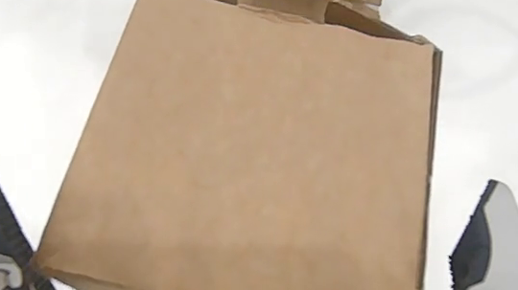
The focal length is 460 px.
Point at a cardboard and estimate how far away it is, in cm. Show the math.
Pixel: (245, 187)
Edge pixels: (97, 97), (426, 225)
Size in the image = sqrt((426 - 97)^2 + (225 - 97)^2) = 353 px
Real size: about 8.0 cm
Distance = focal length * real size / size in the image = 460 * 8.0 / 353 = 10.4 cm
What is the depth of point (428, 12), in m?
0.23
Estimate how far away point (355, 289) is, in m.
0.09
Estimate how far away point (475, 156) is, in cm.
19.9
